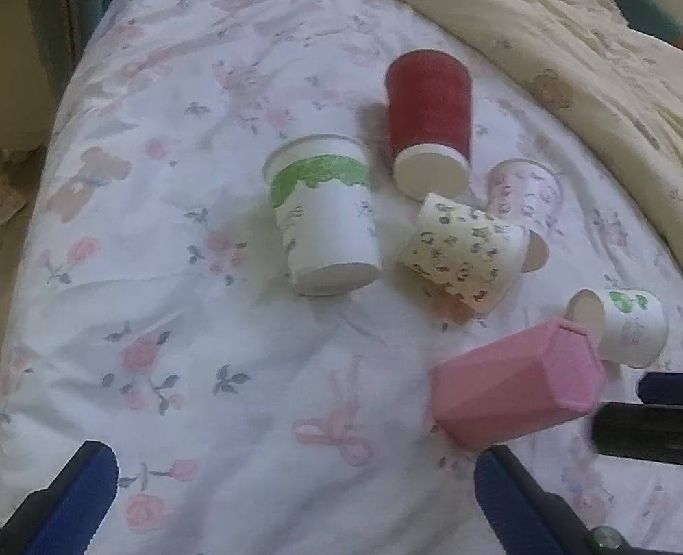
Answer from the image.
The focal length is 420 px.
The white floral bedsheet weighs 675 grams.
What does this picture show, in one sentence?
It shows a group of assorted cups and a pink six-sided object on a floral bedsheet, with parts of a gripper at the edges.
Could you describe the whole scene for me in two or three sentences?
Several cups in different colours and patterns lie or stand on a white sheet printed with pink flowers, along with a pink six-sided object. A cream cover is bunched up at the upper right. Dark gripper parts reach in from the bottom and right edges.
What is the distance between the pink-print cup at column 523, row 193 and the green logo at column 621, row 301, measured point to point in inches? No need to be exact. Just the number.
5
camera to the green logo at column 621, row 301 distance pls
Use inches. No need to be exact. Just the number.
11
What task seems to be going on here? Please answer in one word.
Grasping
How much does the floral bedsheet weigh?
675 grams
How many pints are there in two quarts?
Four pints
